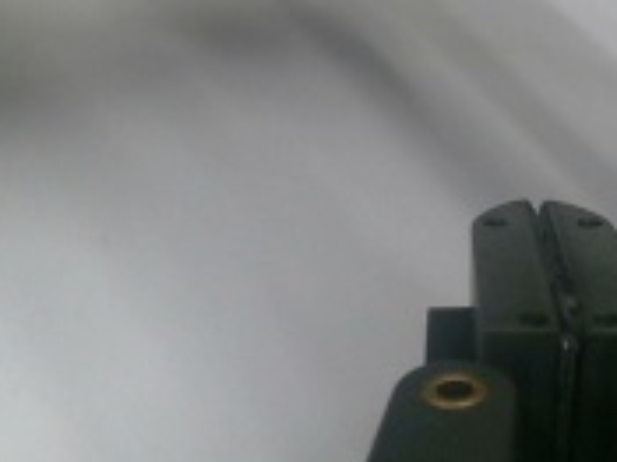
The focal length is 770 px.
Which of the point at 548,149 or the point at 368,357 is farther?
the point at 548,149

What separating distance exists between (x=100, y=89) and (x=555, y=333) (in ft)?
0.488

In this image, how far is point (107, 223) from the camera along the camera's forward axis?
0.171 metres

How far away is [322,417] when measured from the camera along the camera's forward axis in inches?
5.48

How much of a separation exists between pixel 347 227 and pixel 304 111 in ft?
0.118

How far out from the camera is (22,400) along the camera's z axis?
0.149 metres

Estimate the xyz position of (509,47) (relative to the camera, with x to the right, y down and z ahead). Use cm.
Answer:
(5.2, -4.7, 19.1)

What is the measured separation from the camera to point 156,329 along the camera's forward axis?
0.154 m

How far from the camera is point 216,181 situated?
0.573 ft

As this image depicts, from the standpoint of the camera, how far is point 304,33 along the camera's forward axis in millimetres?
201

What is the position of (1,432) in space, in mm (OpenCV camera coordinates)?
(-51, 35, 146)

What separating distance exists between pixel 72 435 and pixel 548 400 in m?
0.096

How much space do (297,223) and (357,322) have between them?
2.7 centimetres

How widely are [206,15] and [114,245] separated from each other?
7.3 cm

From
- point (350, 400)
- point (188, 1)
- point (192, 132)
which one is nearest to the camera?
point (350, 400)

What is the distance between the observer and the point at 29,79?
0.200 m

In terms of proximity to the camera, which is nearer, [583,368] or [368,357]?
[583,368]

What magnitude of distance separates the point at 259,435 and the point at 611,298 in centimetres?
7.9

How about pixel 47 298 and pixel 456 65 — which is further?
pixel 456 65

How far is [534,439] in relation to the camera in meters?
0.075

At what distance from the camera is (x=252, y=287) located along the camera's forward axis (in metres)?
0.158

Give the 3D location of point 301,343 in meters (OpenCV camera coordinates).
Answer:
(-0.001, 0.021, 0.149)

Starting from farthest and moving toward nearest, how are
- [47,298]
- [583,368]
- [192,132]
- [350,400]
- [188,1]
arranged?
[188,1]
[192,132]
[47,298]
[350,400]
[583,368]
